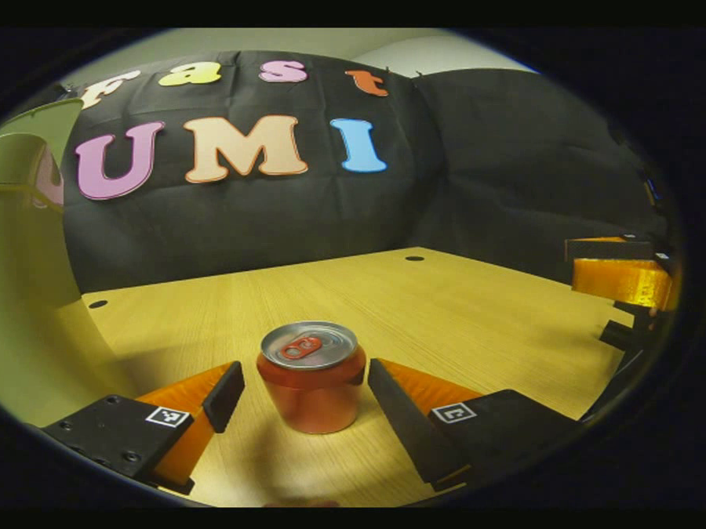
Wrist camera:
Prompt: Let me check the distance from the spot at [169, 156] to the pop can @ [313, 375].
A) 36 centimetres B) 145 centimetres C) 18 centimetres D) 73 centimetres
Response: D) 73 centimetres

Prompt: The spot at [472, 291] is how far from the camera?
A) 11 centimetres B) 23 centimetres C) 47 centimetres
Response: C) 47 centimetres

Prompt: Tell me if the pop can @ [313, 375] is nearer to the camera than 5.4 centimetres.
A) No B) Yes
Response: A) No

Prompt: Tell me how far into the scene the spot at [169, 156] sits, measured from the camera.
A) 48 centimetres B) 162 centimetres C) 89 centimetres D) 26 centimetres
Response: A) 48 centimetres

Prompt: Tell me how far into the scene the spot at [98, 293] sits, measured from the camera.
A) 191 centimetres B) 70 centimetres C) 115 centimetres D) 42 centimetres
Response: D) 42 centimetres

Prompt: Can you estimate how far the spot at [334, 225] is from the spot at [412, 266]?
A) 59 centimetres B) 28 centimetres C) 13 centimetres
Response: B) 28 centimetres

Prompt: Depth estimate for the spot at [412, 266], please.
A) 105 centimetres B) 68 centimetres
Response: B) 68 centimetres

